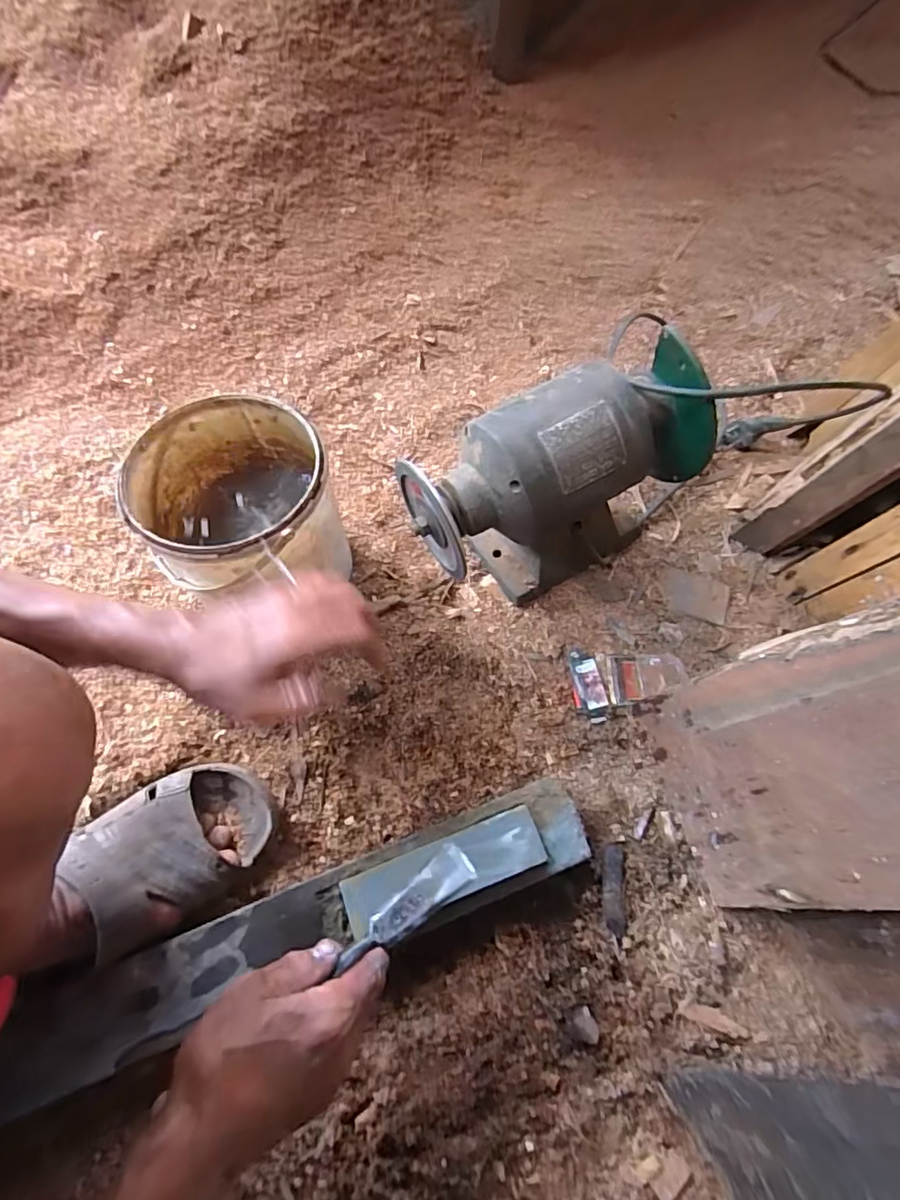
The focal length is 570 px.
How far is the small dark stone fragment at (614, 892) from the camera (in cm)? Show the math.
Endpoints: (616, 842), (620, 942)
Actual span ≈ 9.1 cm
Span in pixels = √((620 - 616)² + (942 - 842)²) = 100 px
Depth = focal length × actual span / span in pixels = 570 × 9.1 / 100 = 51.9 cm
